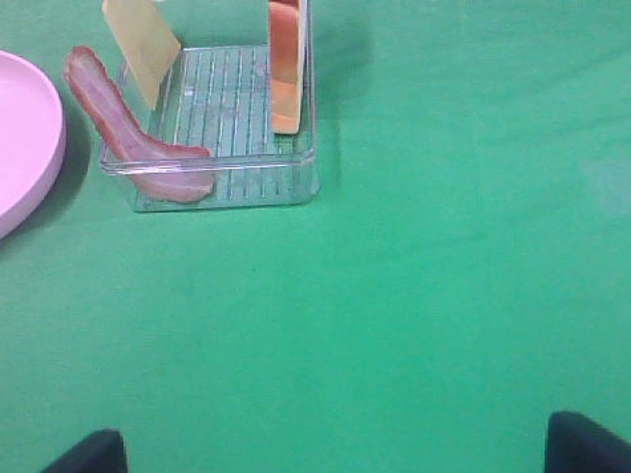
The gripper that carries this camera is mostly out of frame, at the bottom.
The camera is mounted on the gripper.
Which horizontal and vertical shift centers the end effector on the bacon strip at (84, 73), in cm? 13.1 cm to the left; 5.3 cm up
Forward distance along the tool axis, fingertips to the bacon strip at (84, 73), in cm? 30.4 cm
